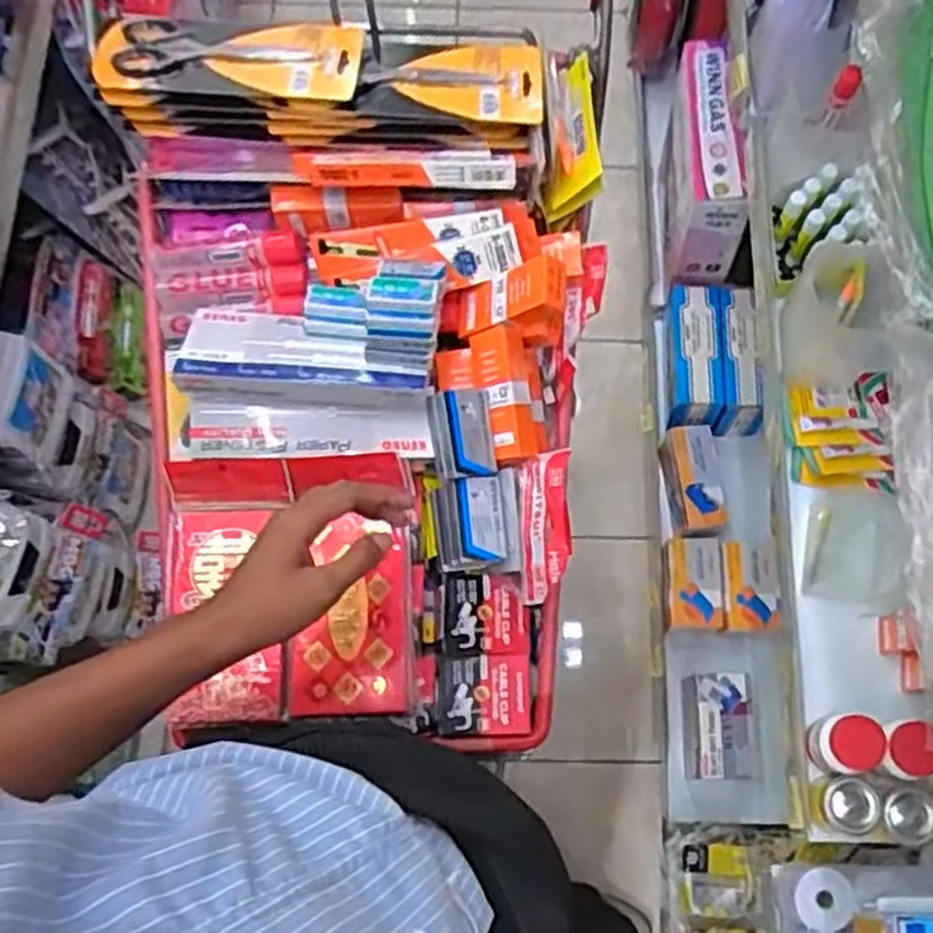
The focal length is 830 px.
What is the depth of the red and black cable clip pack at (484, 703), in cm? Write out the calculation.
Edges: (434, 699), (533, 699)
Physical size ≈ 8.2 cm
Apparent size = 533 − 434 = 99 px
Depth = focal length × physical size ÷ apparent size = 830 × 8.2 ÷ 99 = 68.7 cm
